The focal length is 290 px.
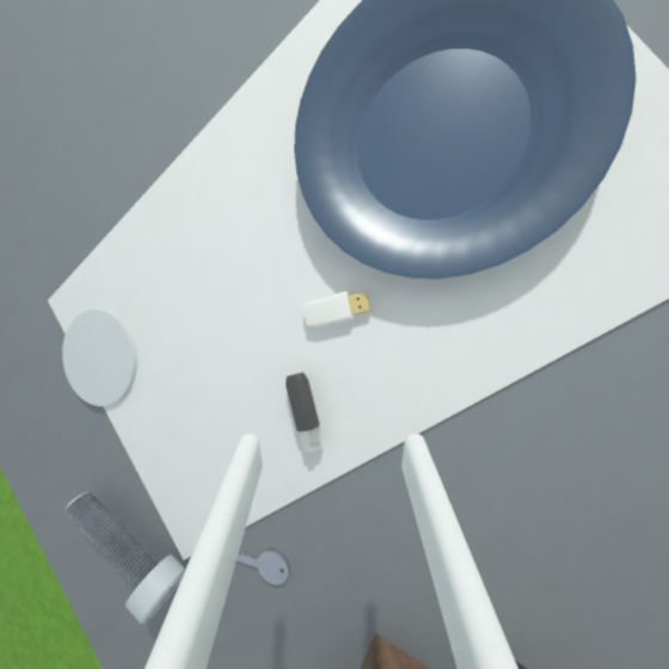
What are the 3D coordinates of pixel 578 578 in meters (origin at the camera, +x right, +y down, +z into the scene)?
(0.138, 0.138, 0.165)

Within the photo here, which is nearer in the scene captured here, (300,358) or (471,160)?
(471,160)

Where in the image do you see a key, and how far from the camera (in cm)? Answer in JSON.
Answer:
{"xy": [269, 564], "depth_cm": 21.8}

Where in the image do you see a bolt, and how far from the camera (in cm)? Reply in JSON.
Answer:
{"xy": [127, 557], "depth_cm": 23.2}

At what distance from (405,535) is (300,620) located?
0.365 ft

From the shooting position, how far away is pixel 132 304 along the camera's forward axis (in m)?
0.24

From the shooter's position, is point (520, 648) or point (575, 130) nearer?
point (575, 130)

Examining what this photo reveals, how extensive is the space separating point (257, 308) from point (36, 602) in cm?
246.5

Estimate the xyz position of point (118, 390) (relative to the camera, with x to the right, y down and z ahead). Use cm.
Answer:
(-18.5, 4.8, 24.9)

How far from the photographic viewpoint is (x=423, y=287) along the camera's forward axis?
179mm

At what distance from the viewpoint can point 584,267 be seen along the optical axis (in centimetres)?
15.5

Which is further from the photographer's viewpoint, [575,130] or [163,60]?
[163,60]

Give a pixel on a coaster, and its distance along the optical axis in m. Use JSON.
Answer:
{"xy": [99, 357], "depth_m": 0.254}

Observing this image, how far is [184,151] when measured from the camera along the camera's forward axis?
22.3cm

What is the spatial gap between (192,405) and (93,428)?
0.12 metres

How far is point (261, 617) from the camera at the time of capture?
22.7 cm

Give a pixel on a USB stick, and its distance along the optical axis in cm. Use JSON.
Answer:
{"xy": [335, 308], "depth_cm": 18.6}

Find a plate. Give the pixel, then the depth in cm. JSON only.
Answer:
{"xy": [461, 128], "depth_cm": 16.5}

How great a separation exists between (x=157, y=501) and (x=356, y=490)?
0.18 meters

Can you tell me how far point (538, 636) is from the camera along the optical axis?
17.2 cm

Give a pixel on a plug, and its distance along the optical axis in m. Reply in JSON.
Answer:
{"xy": [304, 411], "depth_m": 0.192}

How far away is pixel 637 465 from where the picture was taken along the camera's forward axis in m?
0.15

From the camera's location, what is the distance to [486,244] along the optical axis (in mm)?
155
